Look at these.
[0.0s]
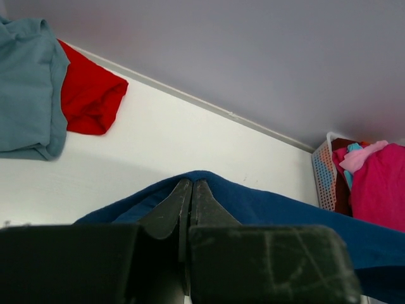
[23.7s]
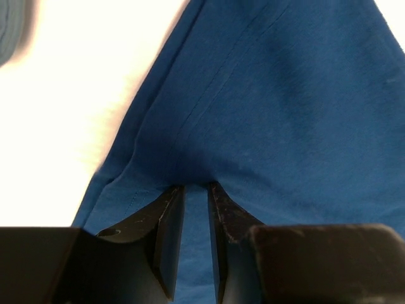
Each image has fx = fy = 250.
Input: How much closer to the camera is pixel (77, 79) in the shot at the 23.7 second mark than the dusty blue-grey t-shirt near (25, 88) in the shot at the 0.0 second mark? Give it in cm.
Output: 35.6 cm
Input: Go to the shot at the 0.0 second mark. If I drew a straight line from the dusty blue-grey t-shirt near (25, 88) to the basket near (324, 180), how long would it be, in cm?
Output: 81.9 cm
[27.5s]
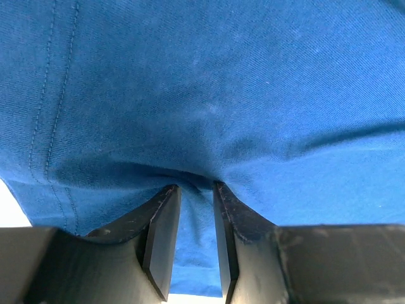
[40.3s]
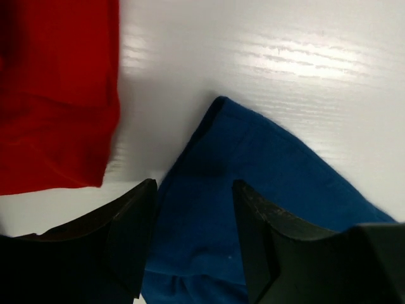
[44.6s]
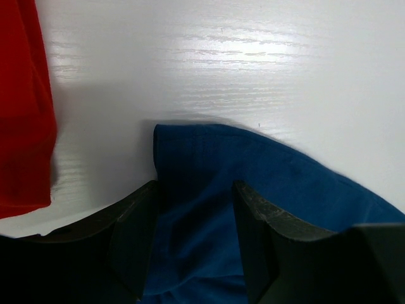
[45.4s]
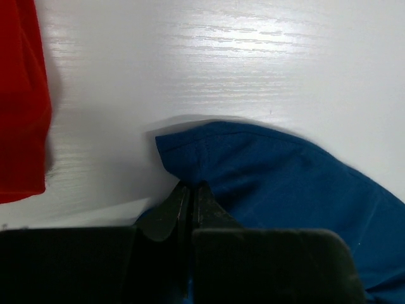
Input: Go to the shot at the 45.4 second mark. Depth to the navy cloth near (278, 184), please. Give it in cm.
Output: 17.4 cm
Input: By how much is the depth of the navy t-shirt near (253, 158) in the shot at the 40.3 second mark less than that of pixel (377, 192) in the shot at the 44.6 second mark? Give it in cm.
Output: 8.3 cm
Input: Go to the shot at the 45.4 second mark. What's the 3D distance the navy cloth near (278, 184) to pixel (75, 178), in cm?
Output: 12.8 cm
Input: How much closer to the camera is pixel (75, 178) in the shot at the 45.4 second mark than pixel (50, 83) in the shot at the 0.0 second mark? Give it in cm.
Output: 36.3 cm
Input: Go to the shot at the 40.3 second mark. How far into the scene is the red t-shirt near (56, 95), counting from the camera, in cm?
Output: 11.0 cm
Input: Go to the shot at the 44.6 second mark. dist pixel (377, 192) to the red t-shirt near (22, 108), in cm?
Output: 28.4 cm
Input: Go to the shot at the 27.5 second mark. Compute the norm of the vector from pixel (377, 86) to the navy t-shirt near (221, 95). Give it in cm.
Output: 7.0 cm
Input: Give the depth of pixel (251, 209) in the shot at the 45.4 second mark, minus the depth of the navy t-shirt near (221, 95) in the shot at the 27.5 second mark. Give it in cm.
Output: 6.9 cm
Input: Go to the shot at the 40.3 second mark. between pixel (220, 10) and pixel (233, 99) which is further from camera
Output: pixel (233, 99)
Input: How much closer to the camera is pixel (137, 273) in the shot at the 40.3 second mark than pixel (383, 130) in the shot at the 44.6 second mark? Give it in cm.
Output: 10.3 cm
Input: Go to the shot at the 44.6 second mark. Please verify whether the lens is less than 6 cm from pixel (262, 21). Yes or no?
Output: no
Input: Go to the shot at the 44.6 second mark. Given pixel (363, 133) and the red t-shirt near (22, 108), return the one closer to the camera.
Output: the red t-shirt near (22, 108)
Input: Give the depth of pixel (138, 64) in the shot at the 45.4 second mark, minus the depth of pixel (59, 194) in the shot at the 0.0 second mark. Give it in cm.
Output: -35.3 cm
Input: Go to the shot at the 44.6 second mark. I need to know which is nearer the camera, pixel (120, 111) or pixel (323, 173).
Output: pixel (120, 111)
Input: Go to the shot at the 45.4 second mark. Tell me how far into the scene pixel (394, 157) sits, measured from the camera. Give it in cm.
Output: 21.4 cm
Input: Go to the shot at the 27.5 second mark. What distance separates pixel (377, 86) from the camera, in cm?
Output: 11.0 cm
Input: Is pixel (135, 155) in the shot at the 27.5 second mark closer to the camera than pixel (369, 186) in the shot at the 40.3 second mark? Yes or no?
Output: yes
